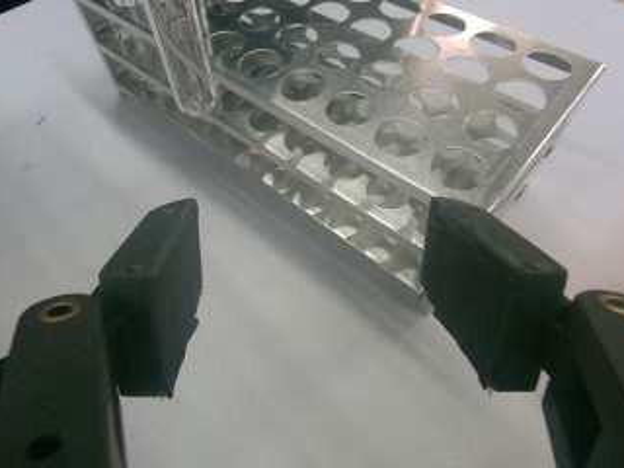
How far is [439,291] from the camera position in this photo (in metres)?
0.102

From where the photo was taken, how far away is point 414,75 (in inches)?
6.79

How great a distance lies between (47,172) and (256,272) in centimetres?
14.6

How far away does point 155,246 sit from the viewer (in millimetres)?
80

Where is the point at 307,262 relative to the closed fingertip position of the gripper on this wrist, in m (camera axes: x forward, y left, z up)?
(0.098, 0.004, -0.008)

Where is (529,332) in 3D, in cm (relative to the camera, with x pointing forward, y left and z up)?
(8.0, -4.0, -1.8)

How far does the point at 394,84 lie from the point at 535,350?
0.393 ft

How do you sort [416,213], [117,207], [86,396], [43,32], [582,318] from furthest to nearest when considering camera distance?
[43,32]
[117,207]
[416,213]
[582,318]
[86,396]

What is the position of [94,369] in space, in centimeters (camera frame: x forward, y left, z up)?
(5.6, 3.0, -1.9)

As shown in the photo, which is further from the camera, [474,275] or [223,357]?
[223,357]

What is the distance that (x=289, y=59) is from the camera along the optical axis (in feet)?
0.588

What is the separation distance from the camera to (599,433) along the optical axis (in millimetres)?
61

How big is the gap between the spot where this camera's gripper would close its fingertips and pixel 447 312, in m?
0.035

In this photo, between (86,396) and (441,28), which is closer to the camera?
(86,396)

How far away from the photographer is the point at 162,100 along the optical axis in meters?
0.250

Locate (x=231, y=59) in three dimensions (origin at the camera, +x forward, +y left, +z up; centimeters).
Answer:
(18.1, 3.5, 7.6)

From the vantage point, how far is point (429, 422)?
6.75 inches

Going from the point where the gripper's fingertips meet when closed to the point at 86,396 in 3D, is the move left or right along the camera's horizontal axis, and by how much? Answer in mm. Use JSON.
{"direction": "left", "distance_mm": 29}

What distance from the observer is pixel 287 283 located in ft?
0.670

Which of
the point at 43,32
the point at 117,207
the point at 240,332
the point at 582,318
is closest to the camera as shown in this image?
the point at 582,318

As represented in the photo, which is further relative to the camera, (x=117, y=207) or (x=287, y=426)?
(x=117, y=207)

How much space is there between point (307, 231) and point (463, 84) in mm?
98

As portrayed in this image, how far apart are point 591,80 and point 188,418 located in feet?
0.687

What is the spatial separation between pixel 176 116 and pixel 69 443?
0.224 meters

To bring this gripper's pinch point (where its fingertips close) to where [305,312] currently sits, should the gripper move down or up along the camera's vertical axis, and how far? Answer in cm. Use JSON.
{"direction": "down", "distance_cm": 3.0}

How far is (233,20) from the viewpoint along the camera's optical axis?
19.6cm

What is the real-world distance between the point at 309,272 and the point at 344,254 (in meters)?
0.020
